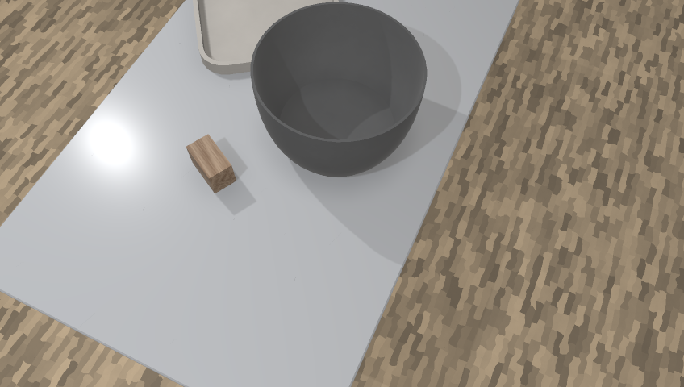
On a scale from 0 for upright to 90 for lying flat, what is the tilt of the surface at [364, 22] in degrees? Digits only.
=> 2
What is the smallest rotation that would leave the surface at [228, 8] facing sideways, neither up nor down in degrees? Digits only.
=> 90
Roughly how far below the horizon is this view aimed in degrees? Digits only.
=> 63
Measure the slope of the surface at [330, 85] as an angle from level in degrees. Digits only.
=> 0
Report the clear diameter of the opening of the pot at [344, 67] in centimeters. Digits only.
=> 21.7
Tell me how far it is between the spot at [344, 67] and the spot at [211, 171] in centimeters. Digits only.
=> 26.4
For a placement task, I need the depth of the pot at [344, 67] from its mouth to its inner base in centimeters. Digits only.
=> 13.0
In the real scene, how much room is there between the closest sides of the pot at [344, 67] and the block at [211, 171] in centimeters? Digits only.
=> 6.4
